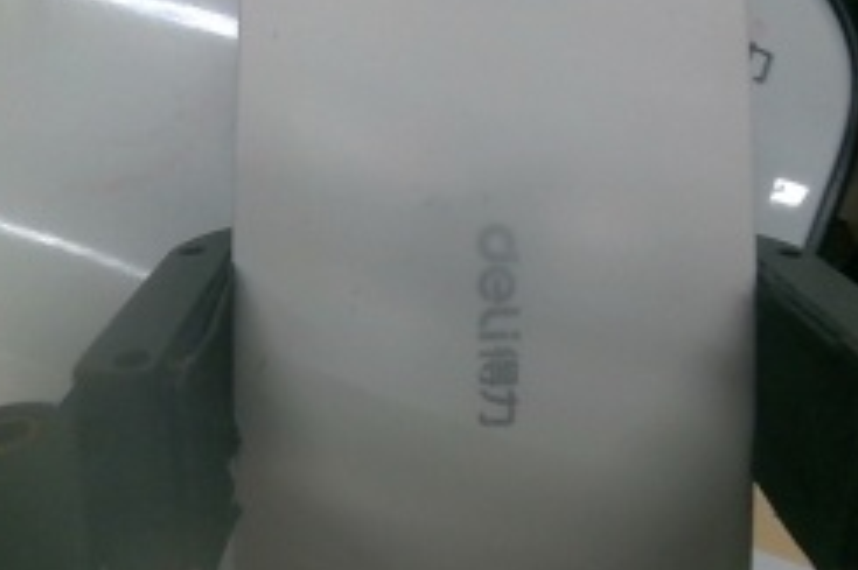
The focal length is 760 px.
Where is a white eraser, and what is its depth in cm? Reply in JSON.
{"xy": [492, 225], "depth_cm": 8.5}
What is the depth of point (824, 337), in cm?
7.5
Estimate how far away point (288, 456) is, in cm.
8.6
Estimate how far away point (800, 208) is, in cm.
12.0
